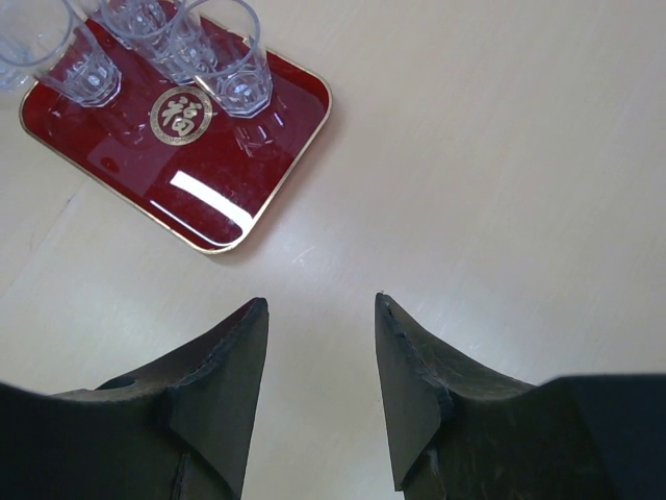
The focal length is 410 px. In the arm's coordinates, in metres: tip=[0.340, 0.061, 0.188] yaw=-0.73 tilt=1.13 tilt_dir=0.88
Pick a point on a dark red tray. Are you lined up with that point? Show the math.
Dark red tray: pixel (206, 188)
Going straight down, the gripper lands at: (348, 333)
Error right in the picture: about -0.113 m
Error up in the picture: about 0.116 m
Picture right, in the arm's axes = (cos(yaw), sin(yaw)) = (cos(-0.73), sin(-0.73)) = (0.745, -0.667)
Picture up, in the arm's axes = (-sin(yaw), cos(yaw)) = (0.667, 0.745)
Move = error right * picture right + error up * picture up = -0.113 * (0.745, -0.667) + 0.116 * (0.667, 0.745) = (-0.007, 0.162) m
Target = tip + move = (0.340, 0.061) + (-0.007, 0.162) = (0.333, 0.223) m
Distance to move = sqrt((-0.007)^2 + 0.162^2) = 0.162 m
Lined up (within 0.02 m)? 0.162 >= 0.02, so no
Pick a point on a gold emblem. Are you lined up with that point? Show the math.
Gold emblem: pixel (181, 115)
Going straight down, the gripper lands at: (348, 333)
Error right in the picture: about -0.140 m
Error up in the picture: about 0.183 m
Picture right, in the arm's axes = (cos(yaw), sin(yaw)) = (cos(-0.73), sin(-0.73)) = (0.745, -0.667)
Picture up, in the arm's axes = (-sin(yaw), cos(yaw)) = (0.667, 0.745)
Move = error right * picture right + error up * picture up = -0.140 * (0.745, -0.667) + 0.183 * (0.667, 0.745) = (0.018, 0.230) m
Target = tip + move = (0.340, 0.061) + (0.018, 0.230) = (0.358, 0.291) m
Distance to move = sqrt(0.018^2 + 0.230^2) = 0.231 m
Lined up (within 0.02 m)? 0.231 >= 0.02, so no
